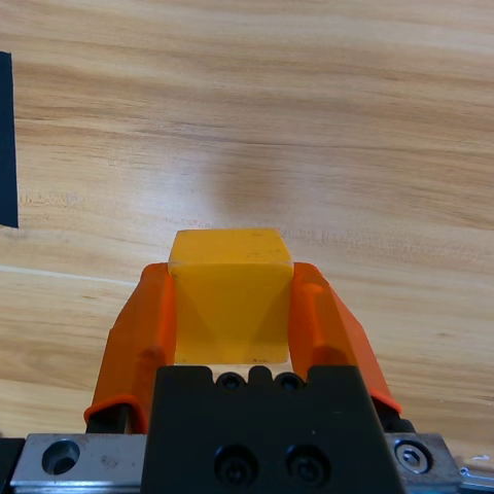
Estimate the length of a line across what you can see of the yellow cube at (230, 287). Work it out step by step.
True size ≈ 4.9 cm
Edge pixels: (230, 230), (232, 363)
Size in pixels = √((232 − 230)² + (363 − 230)²) = 133 px
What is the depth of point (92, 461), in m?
0.075
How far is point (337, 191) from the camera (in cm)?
23.7
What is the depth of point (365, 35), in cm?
20.9
